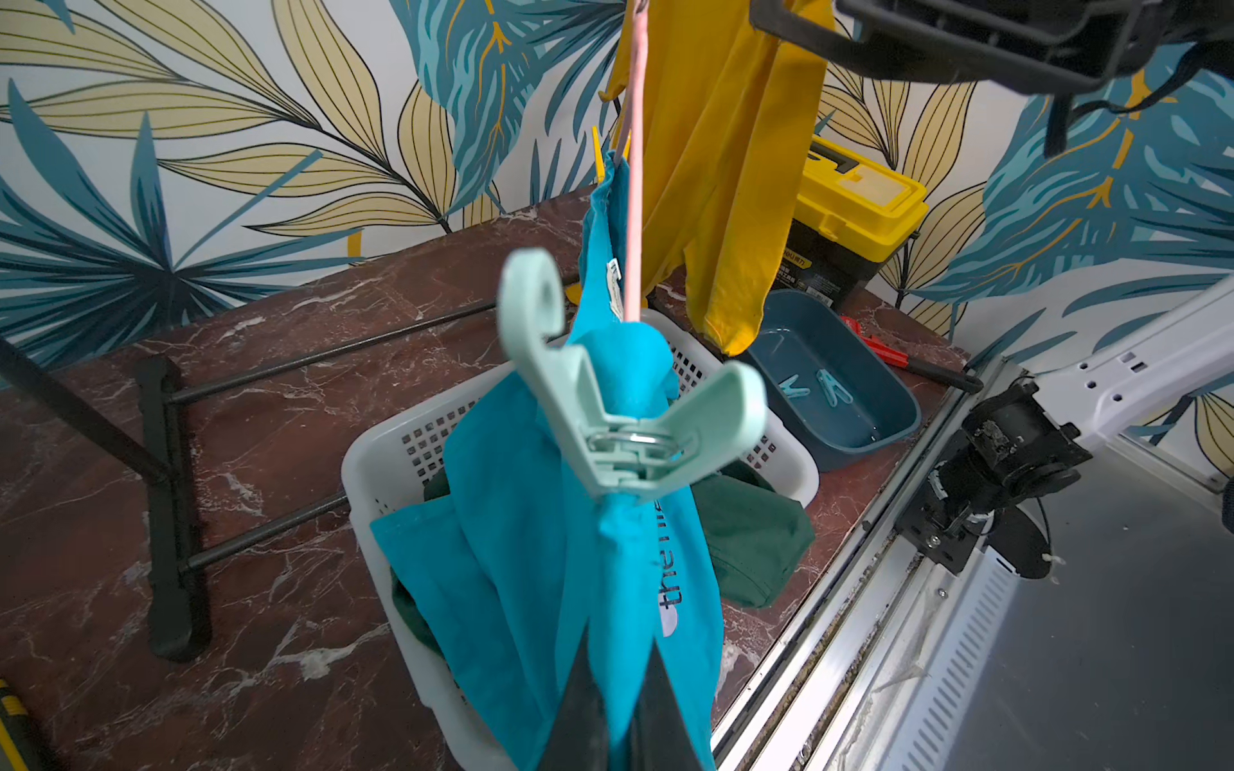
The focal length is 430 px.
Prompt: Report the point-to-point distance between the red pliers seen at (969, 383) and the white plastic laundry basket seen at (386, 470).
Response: 760 millimetres.

